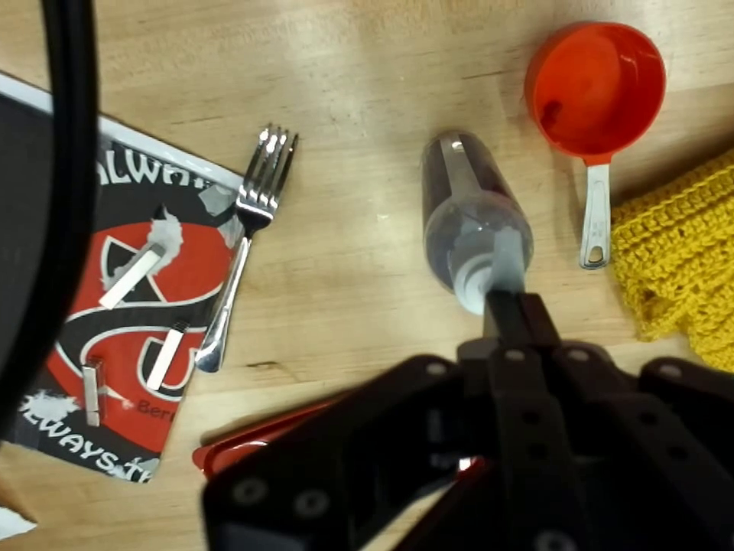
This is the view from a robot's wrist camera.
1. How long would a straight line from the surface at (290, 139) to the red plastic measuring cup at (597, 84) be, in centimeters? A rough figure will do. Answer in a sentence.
A straight line from the surface at (290, 139) to the red plastic measuring cup at (597, 84) would be 19 centimetres long.
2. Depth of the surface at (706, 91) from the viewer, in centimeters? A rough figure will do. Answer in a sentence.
The image puts the surface at (706, 91) at a depth of 33 centimetres.
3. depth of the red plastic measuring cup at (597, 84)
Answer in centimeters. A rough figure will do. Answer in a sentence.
The red plastic measuring cup at (597, 84) sits 33 centimetres from the camera.
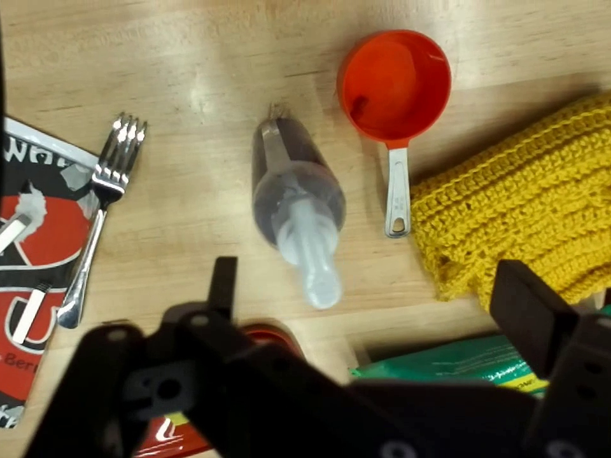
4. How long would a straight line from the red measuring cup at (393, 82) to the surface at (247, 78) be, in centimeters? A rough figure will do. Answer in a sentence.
A straight line from the red measuring cup at (393, 82) to the surface at (247, 78) would be 11 centimetres long.
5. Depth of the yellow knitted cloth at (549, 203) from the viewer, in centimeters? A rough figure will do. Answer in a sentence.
The image puts the yellow knitted cloth at (549, 203) at a depth of 34 centimetres.
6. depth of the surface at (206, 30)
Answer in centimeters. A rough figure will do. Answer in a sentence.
The surface at (206, 30) sits 33 centimetres from the camera.
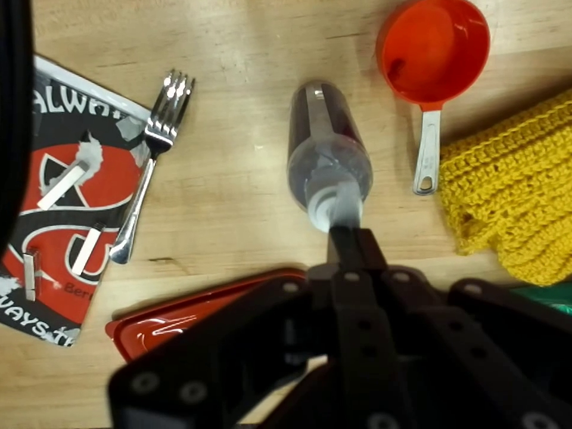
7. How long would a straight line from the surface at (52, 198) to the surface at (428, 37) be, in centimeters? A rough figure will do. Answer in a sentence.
A straight line from the surface at (52, 198) to the surface at (428, 37) would be 35 centimetres long.
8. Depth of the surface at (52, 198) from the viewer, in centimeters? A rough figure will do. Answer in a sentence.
The image puts the surface at (52, 198) at a depth of 40 centimetres.
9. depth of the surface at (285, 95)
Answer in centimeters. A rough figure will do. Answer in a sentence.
The surface at (285, 95) sits 36 centimetres from the camera.
